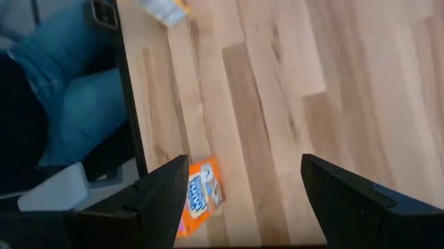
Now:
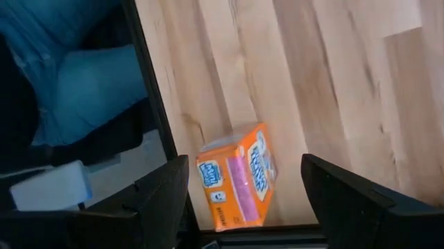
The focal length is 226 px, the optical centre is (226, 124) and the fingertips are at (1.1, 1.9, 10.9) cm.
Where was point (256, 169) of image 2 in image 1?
[194, 193]
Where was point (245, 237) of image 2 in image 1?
out of view
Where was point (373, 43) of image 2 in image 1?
[294, 100]
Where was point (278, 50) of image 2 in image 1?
[227, 101]
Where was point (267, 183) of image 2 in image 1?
[206, 206]
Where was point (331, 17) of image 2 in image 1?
[264, 79]
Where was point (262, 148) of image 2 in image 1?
[206, 177]
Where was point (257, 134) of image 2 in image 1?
[202, 166]
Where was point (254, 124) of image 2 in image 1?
[206, 157]
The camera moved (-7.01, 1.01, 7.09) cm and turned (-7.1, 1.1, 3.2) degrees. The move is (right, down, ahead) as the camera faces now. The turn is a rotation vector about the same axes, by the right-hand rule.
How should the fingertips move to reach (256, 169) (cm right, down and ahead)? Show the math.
In image 1: (194, 193)
Lens distortion: small
With the camera's turn undone = (194, 193) rotated by (7.1, -1.1, -3.2) degrees = (194, 165)
Shift in x = 194 - 256 = -62 px
Pixels from centre = 194 - 226 = -32 px
Depth = (focal length * move right - pixels from centre * move ahead) / shift = (226 * (-7.01) - (-32) * 7.09) / (-62) = (-1584.26 - (-226.88)) / (-62) = -1357.38 / (-62) = 21.9 cm
Right of the camera = (x - centre x) * depth / focal length = (256 - 226) * 21.9 / 226 = 2.9 cm
Down from the camera = (y - centre y) * depth / focal length = (169 - 124) * 21.9 / 226 = 4.4 cm
From the fingertips = (right, down, depth) - fingertips = (2.9, 4.4, 21.9) - (1.1, 1.9, 10.9) = (1.8, 2.5, 11.0) cm
Would closing now pinch that exact spot? no
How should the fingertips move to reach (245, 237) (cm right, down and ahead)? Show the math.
In image 1: out of view, so can't triangulate
Depth by eye ≈ 31.1 cm
Right of the camera ≈ 2.6 cm
Down from the camera ≈ 15.7 cm
From the fingertips = (right, down, depth) - fingertips = (2.6, 15.7, 31.1) - (1.1, 1.9, 10.9) = (1.5, 13.8, 20.2) cm
Would closing now pinch that exact spot? no
